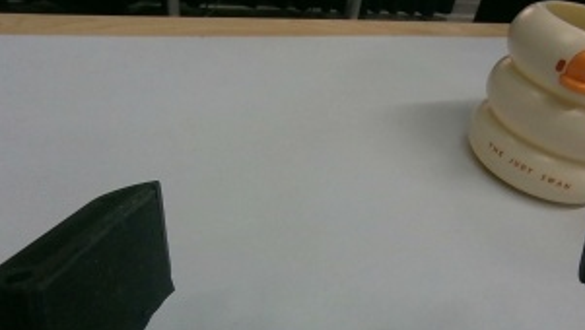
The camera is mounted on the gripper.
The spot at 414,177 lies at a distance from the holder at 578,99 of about 10 cm.
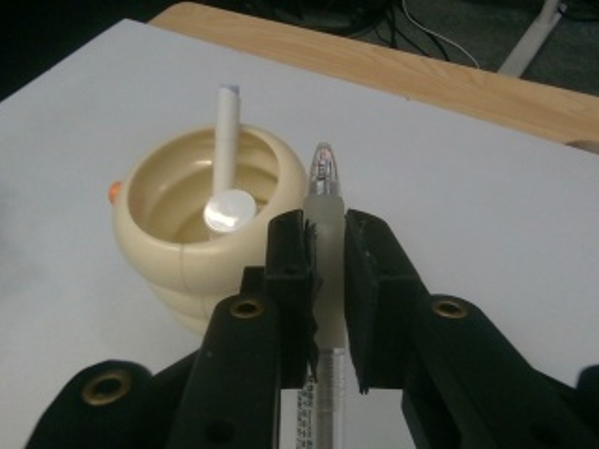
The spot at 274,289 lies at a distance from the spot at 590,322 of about 24 cm.
